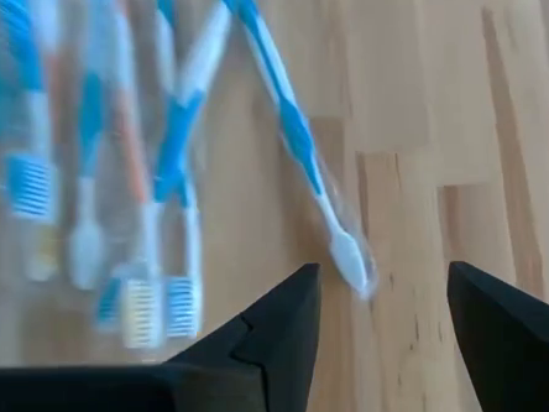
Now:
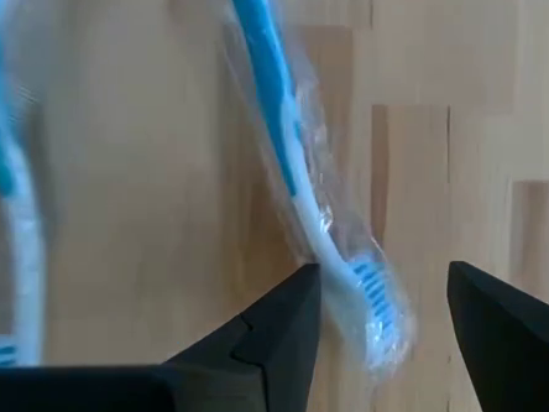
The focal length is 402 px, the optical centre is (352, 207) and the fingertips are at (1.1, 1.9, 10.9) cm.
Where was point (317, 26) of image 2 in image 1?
[323, 117]
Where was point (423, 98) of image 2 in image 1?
[383, 146]
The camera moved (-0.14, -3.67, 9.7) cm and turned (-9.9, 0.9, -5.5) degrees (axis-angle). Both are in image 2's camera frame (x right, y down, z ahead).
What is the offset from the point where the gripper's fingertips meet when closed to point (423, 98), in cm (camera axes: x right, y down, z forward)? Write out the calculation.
Match in image 1: (383, 146)
Lens distortion: small
Without the rotation = (383, 146) rotated by (9.9, -0.9, 5.5) degrees = (387, 76)
Shift in x = 387 − 423 = -36 px
Pixels from centre = 387 − 352 = 35 px
Depth = (focal length × move right − pixels from centre × move ahead) / shift = (402 × (-0.14) − 35 × 9.7) / (-36) = (-56.28 − 339.5) / (-36) = -395.78 / (-36) = 11.0 cm
Right of the camera = (x − centre x) × depth / focal length = (423 − 352) × 11.0 / 402 = 1.9 cm
Down from the camera = (y − centre y) × depth / focal length = (98 − 207) × 11.0 / 402 = -3.0 cm
From the fingertips = (right, down, depth) − fingertips = (1.9, -3.0, 11.0) − (1.1, 1.9, 10.9) = (0.8, -4.9, 0.1) cm
Would closing now pinch that exact spot? no
